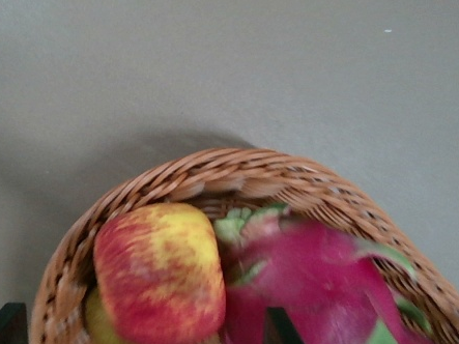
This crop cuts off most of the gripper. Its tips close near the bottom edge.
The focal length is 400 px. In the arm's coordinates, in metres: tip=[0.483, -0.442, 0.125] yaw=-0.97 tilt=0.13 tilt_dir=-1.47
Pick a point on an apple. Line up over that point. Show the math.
Apple: at (160, 273)
Spot straight below the gripper: (144, 319)
Offset right in the image ≈ 0.007 m
Offset up in the image ≈ 0.021 m
Image right, in the arm's axes = (cos(yaw), sin(yaw)) = (cos(-0.97), sin(-0.97)) = (0.565, -0.825)
Image up, in the arm's axes = (-sin(yaw), cos(yaw)) = (0.825, 0.565)
Move = offset right * image right + offset up * image up = 0.007 * (0.565, -0.825) + 0.021 * (0.825, 0.565) = (0.021, 0.006) m
Target = tip + move = (0.483, -0.442) + (0.021, 0.006) = (0.504, -0.436) m
Length of the move = sqrt(0.021^2 + 0.006^2) = 0.022 m
Lined up before moving (within 0.02 m)? 0.022 >= 0.02, so no
